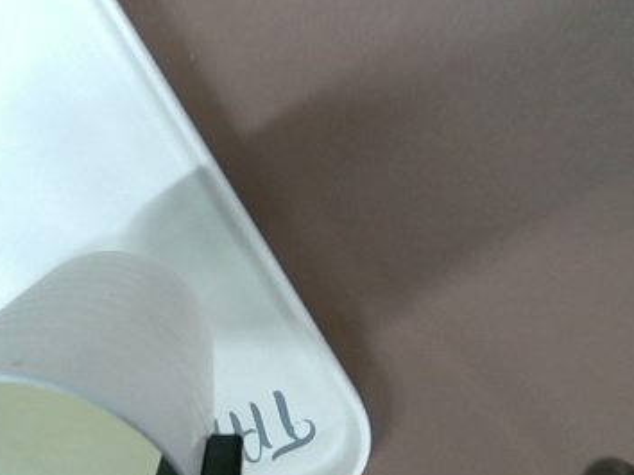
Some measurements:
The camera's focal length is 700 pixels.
est. distance pixel (590, 425) to the white cup at (58, 368) = 20 centimetres
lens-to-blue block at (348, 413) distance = No blue block in this image
pixel (586, 65) depth (from camera) = 21 centimetres
